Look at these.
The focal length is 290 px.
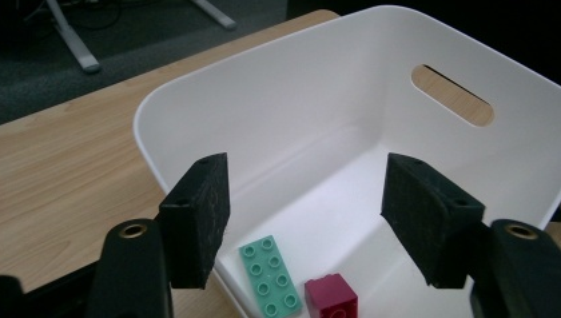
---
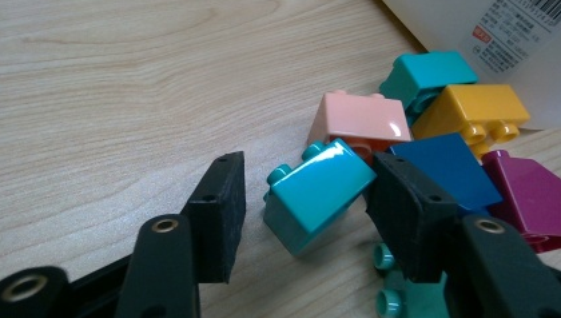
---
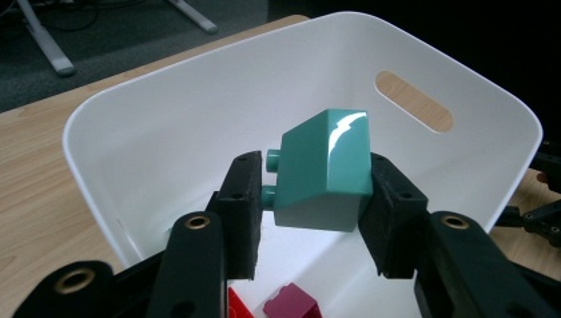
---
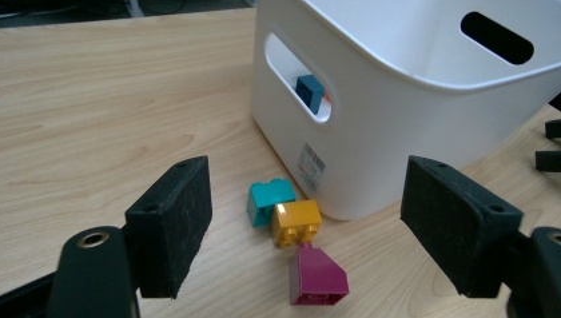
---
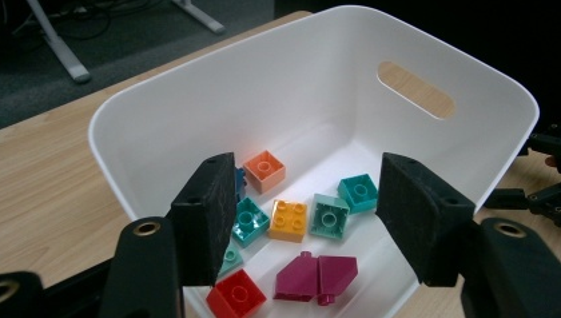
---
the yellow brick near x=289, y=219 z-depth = 26.4 centimeters
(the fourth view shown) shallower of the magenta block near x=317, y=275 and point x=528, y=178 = The magenta block near x=317, y=275
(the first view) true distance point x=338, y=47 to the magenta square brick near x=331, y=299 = 20.5 centimeters
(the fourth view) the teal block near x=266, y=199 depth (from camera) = 21.3 centimeters
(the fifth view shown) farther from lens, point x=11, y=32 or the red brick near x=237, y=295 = Point x=11, y=32
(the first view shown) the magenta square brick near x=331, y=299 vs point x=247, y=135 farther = Point x=247, y=135
